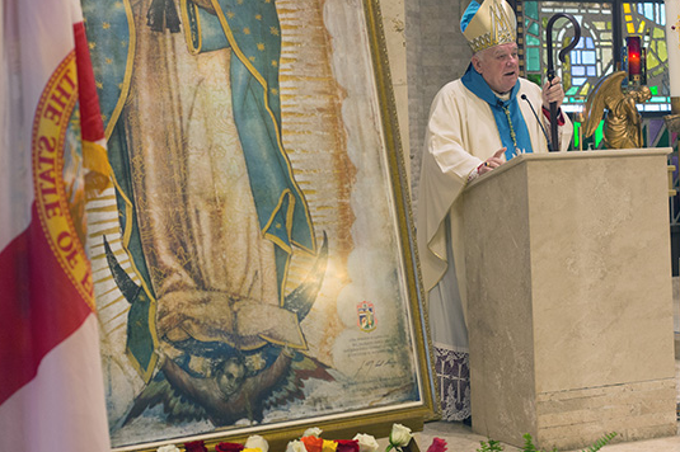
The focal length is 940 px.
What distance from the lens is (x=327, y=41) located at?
9.94ft

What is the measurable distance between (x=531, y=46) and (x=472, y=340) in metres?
5.51

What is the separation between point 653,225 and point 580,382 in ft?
2.11

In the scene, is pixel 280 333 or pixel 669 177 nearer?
pixel 280 333

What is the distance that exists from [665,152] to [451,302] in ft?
3.74

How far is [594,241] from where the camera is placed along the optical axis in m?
3.33

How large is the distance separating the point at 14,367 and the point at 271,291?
1.43 meters

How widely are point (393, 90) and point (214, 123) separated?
27.9 inches

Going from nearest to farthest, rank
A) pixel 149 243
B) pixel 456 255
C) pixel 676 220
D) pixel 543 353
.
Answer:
1. pixel 149 243
2. pixel 543 353
3. pixel 456 255
4. pixel 676 220

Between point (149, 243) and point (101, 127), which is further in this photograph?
point (149, 243)

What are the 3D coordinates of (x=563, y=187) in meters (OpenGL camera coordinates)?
(0.79, 0.14, -3.29)

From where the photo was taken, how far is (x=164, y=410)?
2571 mm

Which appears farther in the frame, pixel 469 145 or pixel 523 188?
pixel 469 145

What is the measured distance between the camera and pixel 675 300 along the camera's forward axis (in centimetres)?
767

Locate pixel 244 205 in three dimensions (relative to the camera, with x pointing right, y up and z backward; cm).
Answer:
(-29, 6, -283)

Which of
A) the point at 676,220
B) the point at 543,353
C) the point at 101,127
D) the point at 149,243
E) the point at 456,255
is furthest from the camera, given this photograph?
the point at 676,220

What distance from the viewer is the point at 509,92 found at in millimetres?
4262

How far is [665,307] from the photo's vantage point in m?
3.41

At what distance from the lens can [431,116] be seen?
4125 mm

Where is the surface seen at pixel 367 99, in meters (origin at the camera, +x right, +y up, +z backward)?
(0.09, 0.41, -3.05)

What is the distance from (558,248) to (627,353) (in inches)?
18.9

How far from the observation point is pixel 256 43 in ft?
9.62

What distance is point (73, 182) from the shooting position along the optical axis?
1440 mm
